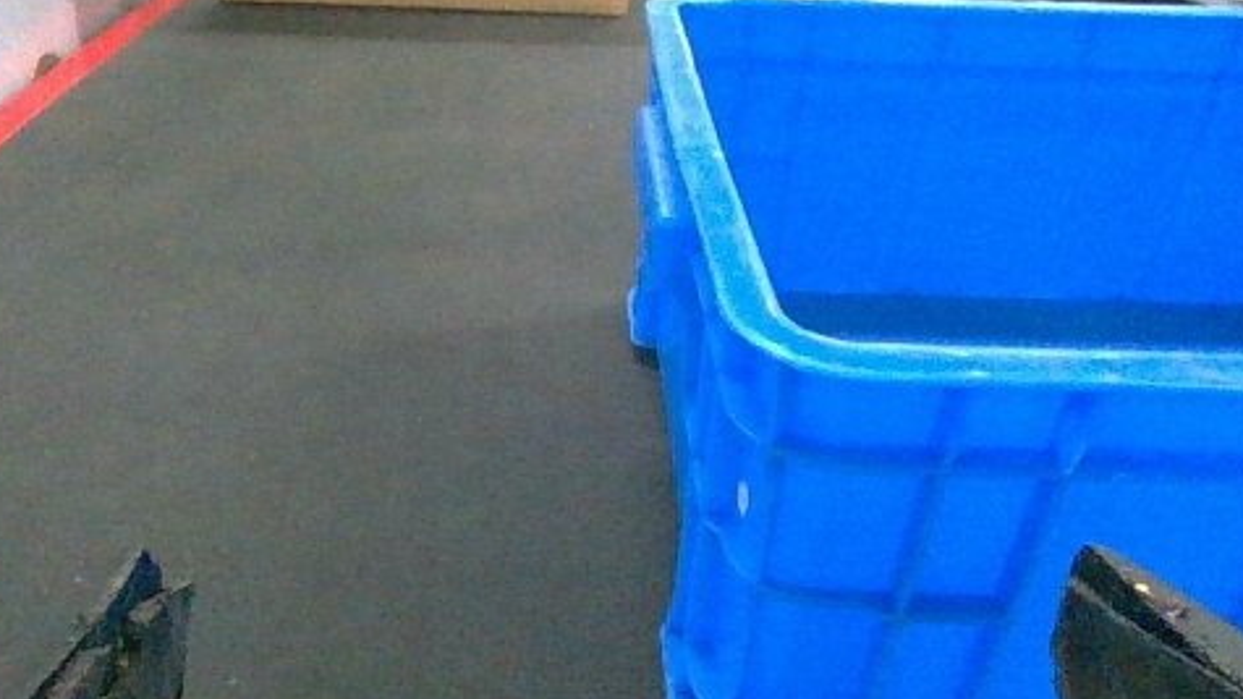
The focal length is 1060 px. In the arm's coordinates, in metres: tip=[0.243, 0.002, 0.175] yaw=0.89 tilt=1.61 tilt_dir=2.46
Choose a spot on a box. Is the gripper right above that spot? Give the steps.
Box: at (977, 490)
Spot straight below the gripper: below the picture
Gap right in the picture: about 0.100 m
Gap up in the picture: about 0.130 m
Picture right, in the arm's axes = (cos(yaw), sin(yaw)) = (cos(0.89), sin(0.89)) = (0.629, 0.777)
Picture up, in the arm's axes = (-sin(yaw), cos(yaw)) = (-0.777, 0.629)
Move = gap right * picture right + gap up * picture up = 0.100 * (0.629, 0.777) + 0.130 * (-0.777, 0.629) = (-0.038, 0.159) m
New position = tip + move = (0.243, 0.002) + (-0.038, 0.159) = (0.205, 0.161) m
Length of the move = sqrt((-0.038)^2 + 0.159^2) = 0.163 m
Lined up (within 0.02 m)? 0.163 >= 0.02, so no
